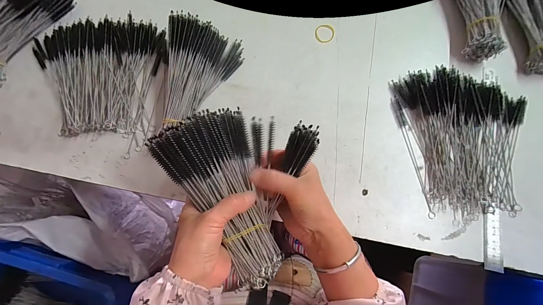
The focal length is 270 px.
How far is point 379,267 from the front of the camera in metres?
0.717

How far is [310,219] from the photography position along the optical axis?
29.1cm

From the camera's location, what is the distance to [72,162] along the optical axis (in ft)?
1.343

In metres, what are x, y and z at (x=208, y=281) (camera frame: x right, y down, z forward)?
(-0.059, 0.122, 0.253)

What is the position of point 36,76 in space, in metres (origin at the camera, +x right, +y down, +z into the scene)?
(-0.393, -0.127, 0.450)

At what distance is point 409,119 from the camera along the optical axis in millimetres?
431

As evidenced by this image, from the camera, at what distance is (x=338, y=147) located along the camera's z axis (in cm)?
42.0

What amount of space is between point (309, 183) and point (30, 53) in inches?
20.36

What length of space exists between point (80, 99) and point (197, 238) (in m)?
0.333

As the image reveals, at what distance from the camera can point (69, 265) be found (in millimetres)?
570

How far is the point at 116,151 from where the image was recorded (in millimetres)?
416

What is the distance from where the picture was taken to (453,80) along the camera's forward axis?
419 millimetres

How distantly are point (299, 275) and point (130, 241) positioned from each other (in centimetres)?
40.0

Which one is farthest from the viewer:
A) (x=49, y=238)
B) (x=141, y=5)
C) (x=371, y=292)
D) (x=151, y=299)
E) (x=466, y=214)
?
(x=49, y=238)

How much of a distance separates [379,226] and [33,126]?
0.557 meters

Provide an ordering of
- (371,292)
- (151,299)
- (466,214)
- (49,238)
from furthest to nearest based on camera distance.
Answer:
1. (49,238)
2. (466,214)
3. (371,292)
4. (151,299)

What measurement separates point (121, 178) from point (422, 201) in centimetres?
45.4

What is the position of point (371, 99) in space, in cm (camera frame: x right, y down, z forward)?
(16.4, -8.8, 44.3)

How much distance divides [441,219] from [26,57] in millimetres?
713

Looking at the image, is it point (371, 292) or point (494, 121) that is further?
point (494, 121)

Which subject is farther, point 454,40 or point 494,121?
point 454,40

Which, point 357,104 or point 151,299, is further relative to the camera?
point 357,104

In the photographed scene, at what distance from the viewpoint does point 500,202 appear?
0.395 metres
